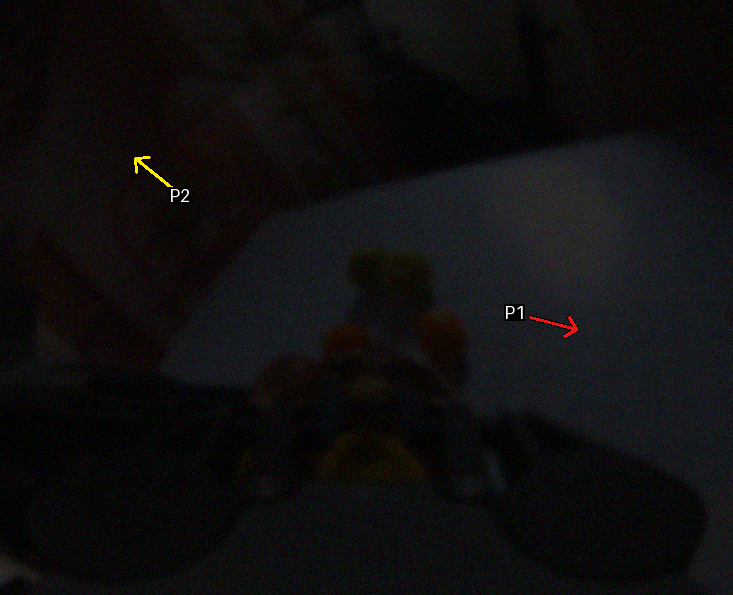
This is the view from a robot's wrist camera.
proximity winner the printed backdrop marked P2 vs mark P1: Mark P1
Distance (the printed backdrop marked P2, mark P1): 1011mm
